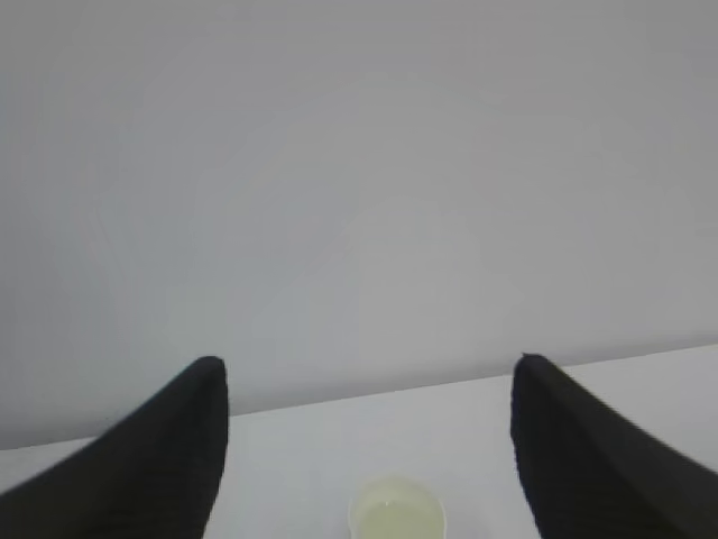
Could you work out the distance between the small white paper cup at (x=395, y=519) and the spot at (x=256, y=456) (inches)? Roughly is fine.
They're about 8 inches apart.
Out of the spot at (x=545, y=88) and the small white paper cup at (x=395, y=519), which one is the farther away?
Looks like the spot at (x=545, y=88).
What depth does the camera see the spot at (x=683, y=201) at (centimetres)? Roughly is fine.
Looks like 57 centimetres.
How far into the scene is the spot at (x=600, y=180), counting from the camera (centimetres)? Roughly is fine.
I'd estimate 54 centimetres.
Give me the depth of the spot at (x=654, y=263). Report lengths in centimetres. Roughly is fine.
The spot at (x=654, y=263) sits about 61 centimetres away.
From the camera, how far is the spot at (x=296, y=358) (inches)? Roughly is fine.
The camera is 24 inches from the spot at (x=296, y=358).
